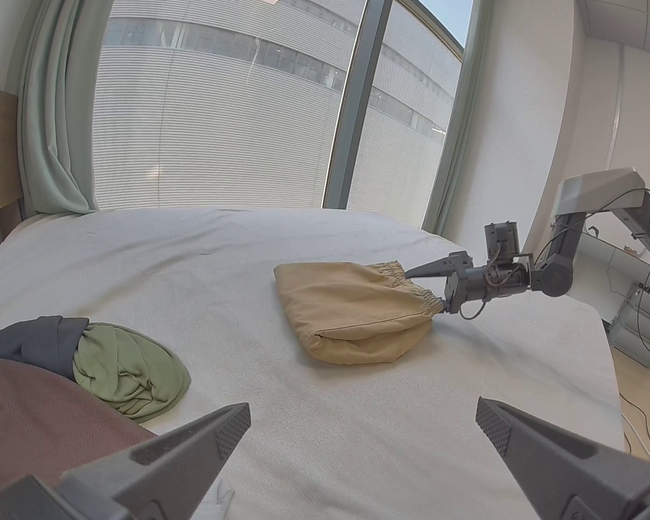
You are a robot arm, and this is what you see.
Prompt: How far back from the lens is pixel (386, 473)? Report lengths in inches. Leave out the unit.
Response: 6.5

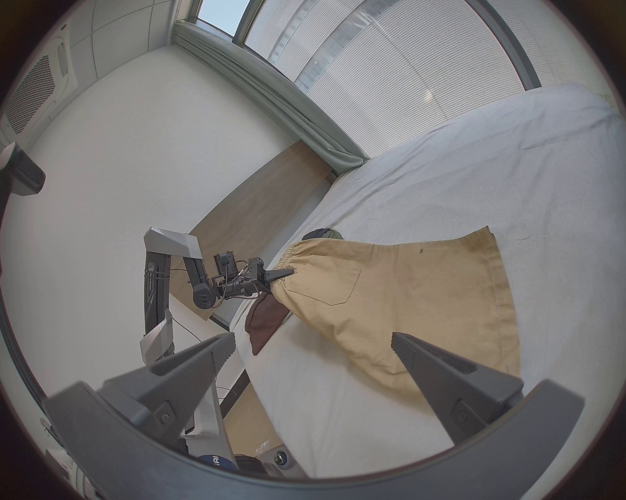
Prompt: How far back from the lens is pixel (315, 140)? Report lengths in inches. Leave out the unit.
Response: 46.7

